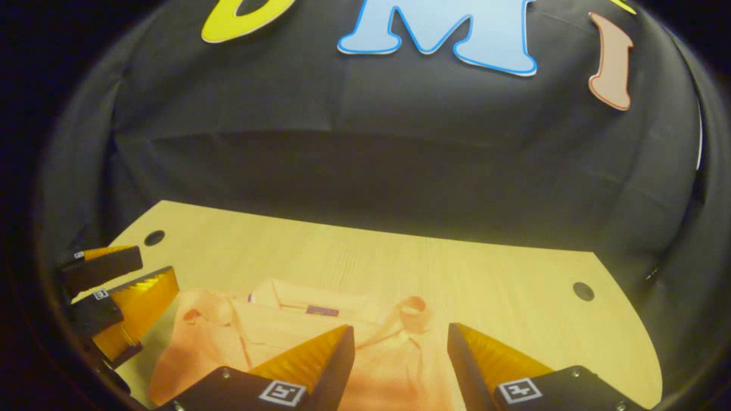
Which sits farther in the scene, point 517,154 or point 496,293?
point 517,154

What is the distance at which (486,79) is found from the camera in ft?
1.030

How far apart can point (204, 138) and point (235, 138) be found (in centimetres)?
10.0

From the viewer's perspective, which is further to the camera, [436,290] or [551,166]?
[551,166]

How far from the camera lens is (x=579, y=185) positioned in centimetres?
35.1

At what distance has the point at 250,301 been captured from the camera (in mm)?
258

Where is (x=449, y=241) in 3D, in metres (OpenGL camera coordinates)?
(0.153, -0.074, -0.421)

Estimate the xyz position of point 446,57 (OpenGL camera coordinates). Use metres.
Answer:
(0.119, 0.282, -0.312)

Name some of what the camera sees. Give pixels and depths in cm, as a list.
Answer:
- orange shirt [384,393]: 16.6 cm
- black cloth wall [400,143]: 38.0 cm

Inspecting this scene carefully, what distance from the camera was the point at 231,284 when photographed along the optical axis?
290 mm

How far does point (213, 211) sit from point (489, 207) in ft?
1.891

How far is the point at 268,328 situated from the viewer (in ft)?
0.745

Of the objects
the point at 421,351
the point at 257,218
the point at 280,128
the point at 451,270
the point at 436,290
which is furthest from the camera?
the point at 257,218

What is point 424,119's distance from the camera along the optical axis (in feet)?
1.180

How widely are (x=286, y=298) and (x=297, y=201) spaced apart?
0.733ft

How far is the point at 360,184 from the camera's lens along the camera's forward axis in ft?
1.366

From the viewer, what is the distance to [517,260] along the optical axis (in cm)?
36.9

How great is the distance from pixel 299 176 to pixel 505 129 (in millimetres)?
373
